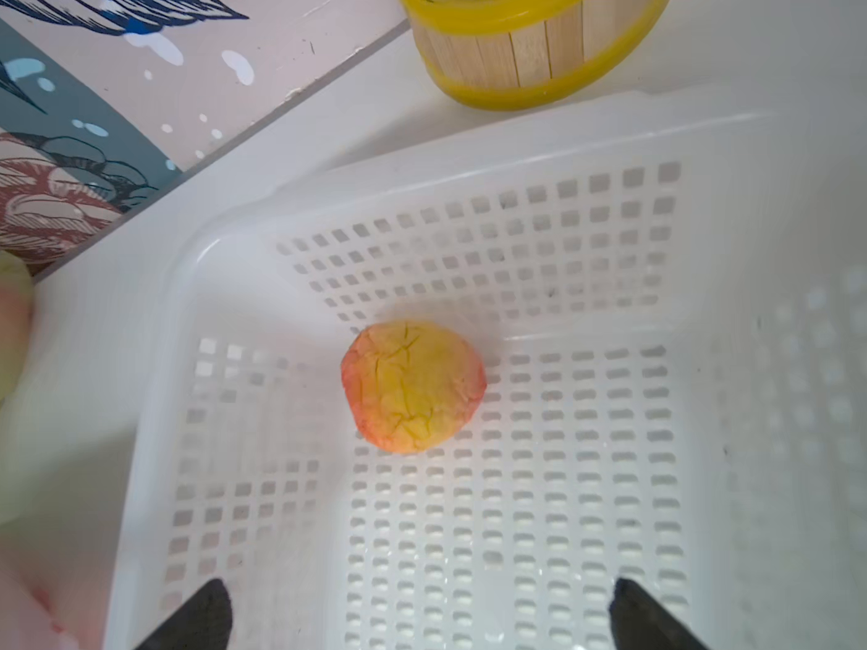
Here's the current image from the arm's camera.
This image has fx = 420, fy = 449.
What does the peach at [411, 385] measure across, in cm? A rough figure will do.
In reality, the peach at [411, 385] is 7 centimetres wide.
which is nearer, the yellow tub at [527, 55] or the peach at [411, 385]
Of the peach at [411, 385] and the yellow tub at [527, 55], the one nearer the lens is the peach.
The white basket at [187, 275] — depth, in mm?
The white basket at [187, 275] appears at a camera distance of 194 millimetres.
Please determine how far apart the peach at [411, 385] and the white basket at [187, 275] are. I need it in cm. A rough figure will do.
Taking depth into account, the peach at [411, 385] and the white basket at [187, 275] are 12 centimetres apart.
